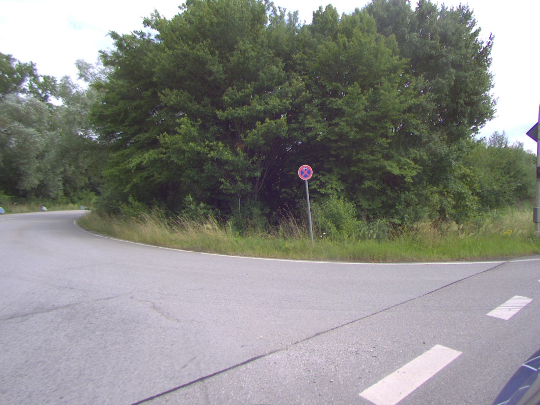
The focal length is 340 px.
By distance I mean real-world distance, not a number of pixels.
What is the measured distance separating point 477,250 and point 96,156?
2723cm

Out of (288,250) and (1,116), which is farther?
(1,116)

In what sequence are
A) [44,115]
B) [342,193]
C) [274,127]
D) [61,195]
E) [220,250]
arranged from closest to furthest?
[220,250]
[274,127]
[342,193]
[44,115]
[61,195]

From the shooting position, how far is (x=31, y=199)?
133 ft

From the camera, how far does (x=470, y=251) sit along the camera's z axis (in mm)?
9299

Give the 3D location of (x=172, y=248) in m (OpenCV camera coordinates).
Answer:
(-2.96, 1.36, 10.16)

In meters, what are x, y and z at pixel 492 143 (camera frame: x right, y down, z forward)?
(18.84, -4.84, 28.68)

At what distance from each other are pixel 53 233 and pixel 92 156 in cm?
1746

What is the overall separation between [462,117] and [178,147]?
12.2 m

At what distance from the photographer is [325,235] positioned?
1117cm

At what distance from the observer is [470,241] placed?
9739 mm

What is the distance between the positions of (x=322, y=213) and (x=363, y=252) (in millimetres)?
2536

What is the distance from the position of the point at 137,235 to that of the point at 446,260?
34.2 feet

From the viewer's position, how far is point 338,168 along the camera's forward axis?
12558mm

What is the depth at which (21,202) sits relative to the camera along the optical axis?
4090 cm

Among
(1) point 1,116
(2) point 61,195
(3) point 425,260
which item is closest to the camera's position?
(3) point 425,260

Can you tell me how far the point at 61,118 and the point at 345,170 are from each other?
20933 millimetres

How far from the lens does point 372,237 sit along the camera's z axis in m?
9.36

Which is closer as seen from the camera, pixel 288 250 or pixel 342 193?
pixel 288 250

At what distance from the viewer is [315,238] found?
1049 cm

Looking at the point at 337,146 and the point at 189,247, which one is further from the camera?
the point at 337,146

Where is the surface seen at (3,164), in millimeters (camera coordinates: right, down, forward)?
(-30982, -4273, 38283)

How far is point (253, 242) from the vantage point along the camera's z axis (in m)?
9.90
